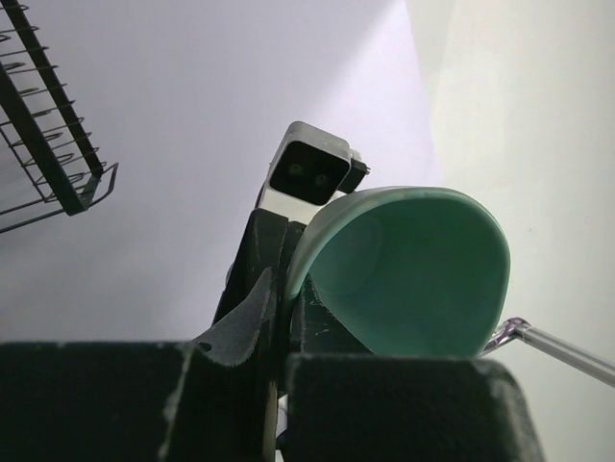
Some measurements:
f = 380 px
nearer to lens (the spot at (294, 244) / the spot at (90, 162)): the spot at (294, 244)
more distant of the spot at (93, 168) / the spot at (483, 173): the spot at (483, 173)
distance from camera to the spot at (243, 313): 0.098 m
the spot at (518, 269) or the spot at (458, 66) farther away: the spot at (518, 269)
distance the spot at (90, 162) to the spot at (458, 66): 0.772 m
